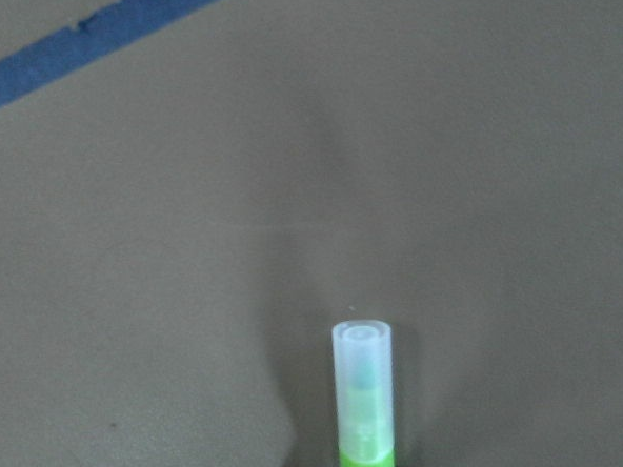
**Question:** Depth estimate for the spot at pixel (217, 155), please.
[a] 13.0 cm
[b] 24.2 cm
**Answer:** a

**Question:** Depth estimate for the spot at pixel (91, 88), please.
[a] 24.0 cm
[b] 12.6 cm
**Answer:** b

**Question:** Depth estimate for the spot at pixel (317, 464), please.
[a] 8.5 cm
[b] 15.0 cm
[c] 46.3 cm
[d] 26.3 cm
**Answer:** b

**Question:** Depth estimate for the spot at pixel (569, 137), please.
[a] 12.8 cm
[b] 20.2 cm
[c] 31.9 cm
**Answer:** a

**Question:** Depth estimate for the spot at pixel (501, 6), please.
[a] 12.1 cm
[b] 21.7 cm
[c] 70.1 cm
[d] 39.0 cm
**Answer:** a

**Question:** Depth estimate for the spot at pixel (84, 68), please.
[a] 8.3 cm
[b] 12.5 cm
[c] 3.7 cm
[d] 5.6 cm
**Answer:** b

